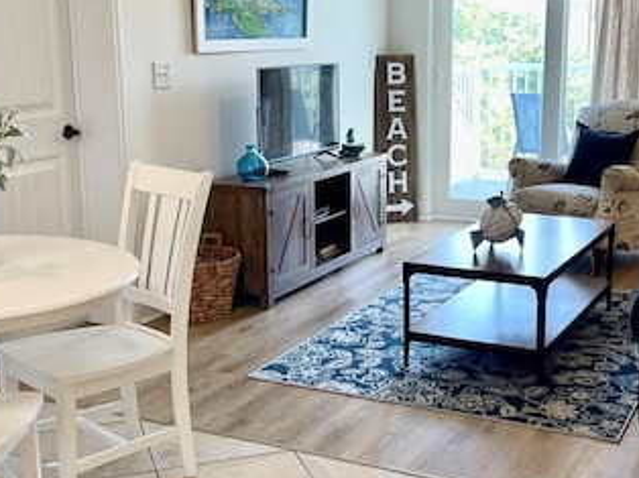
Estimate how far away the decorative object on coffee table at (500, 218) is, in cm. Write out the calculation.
Opposite edges: (496, 194), (496, 244)
Physical size ≈ 22.4 cm
Apparent size = 244 - 194 = 50 px
Focal length ≈ 950 px
Depth = focal length * physical size / apparent size = 950 * 22.4 / 50 = 425.6 cm
